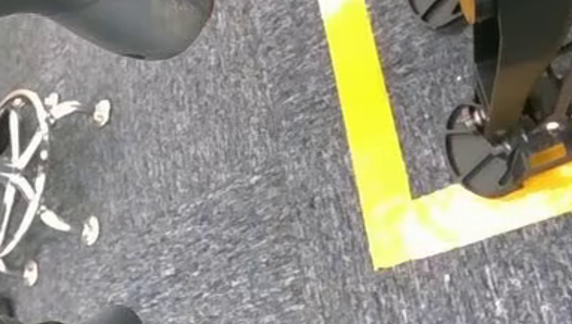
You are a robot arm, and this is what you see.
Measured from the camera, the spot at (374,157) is 727mm away.
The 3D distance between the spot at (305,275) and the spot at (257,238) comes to 84mm.
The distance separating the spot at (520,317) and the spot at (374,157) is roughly 218mm.
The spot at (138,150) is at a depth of 977mm.
